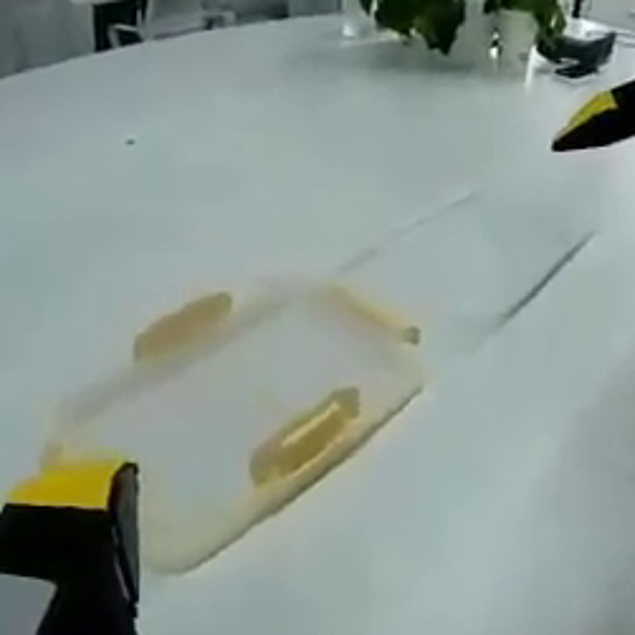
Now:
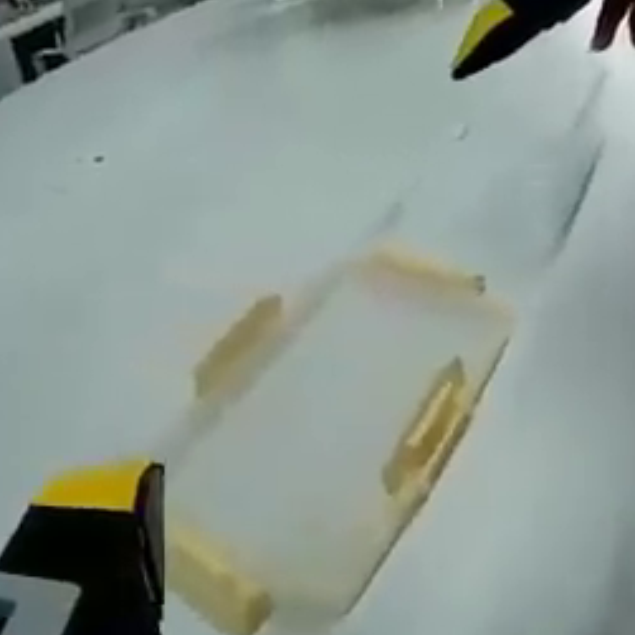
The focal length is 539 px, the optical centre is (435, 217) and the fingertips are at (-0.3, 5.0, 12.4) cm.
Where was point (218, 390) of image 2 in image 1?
[155, 361]
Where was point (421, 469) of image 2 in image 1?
[292, 471]
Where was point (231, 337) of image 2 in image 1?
[177, 317]
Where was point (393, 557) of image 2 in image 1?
[247, 540]
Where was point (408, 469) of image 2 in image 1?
[277, 467]
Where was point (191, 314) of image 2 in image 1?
[157, 293]
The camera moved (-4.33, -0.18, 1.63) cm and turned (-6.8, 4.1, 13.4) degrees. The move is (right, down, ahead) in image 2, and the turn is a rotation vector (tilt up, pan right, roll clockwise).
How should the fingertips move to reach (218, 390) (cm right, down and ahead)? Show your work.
In image 1: (155, 361)
Lens distortion: too large to triangulate
Estimated depth ≈ 22.4 cm
Right of the camera ≈ -9.9 cm
Down from the camera ≈ 8.0 cm
Offset = (right, down, depth) − fingertips = (-9.9, 8.0, 22.4) − (-0.3, 5.0, 12.4) = (-9.6, 3.0, 10.0) cm
Between the fingers? no
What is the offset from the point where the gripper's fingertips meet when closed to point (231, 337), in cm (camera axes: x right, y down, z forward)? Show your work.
In image 1: (177, 317)
Lens distortion: too large to triangulate
Estimated depth ≈ 22.2 cm
Right of the camera ≈ -9.0 cm
Down from the camera ≈ 5.3 cm
Offset = (right, down, depth) − fingertips = (-9.0, 5.3, 22.2) − (-0.3, 5.0, 12.4) = (-8.7, 0.3, 9.8) cm
Between the fingers? no
